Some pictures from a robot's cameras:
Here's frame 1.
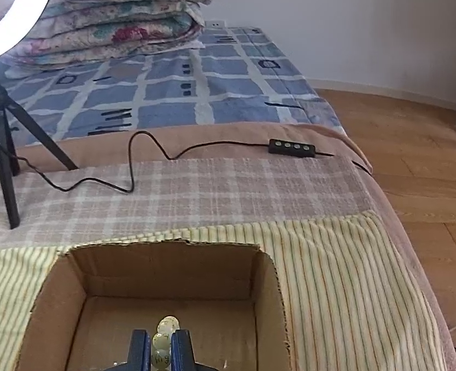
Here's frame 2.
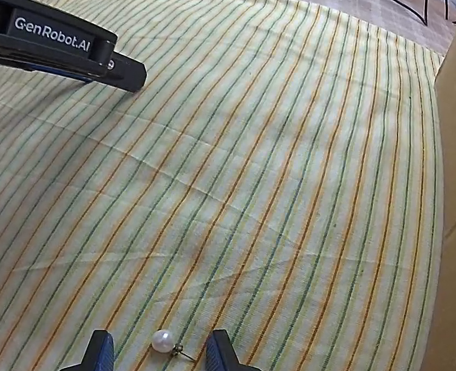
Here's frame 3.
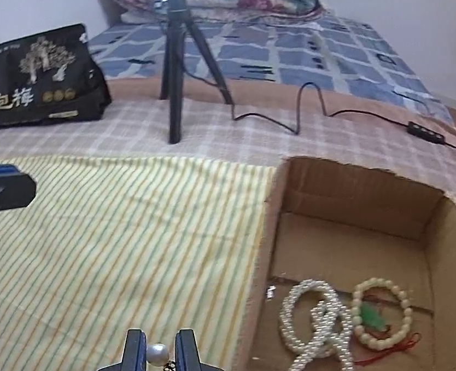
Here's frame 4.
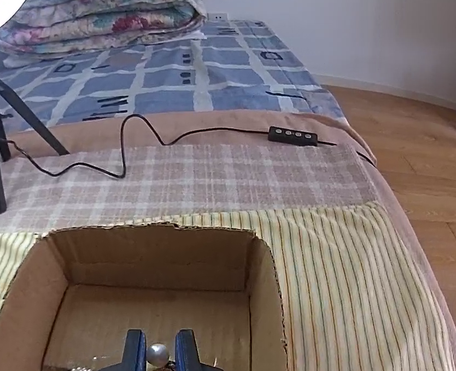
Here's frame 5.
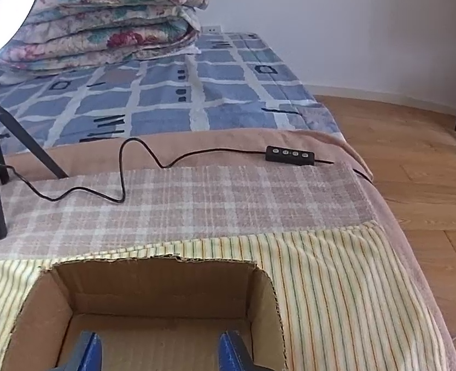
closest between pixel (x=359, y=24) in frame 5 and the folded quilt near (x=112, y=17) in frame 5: the folded quilt near (x=112, y=17) in frame 5
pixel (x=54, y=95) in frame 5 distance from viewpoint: 79 cm
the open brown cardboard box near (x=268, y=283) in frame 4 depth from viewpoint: 21 cm
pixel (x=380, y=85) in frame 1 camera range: 162 cm
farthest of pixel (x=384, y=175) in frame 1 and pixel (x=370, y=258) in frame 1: pixel (x=384, y=175) in frame 1
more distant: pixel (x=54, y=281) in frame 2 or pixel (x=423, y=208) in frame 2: pixel (x=423, y=208) in frame 2
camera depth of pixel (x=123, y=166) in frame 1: 46 cm
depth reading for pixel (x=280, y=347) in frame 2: 11 cm
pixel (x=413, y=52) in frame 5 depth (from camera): 148 cm
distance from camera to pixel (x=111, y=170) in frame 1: 45 cm
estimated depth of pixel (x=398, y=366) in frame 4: 21 cm
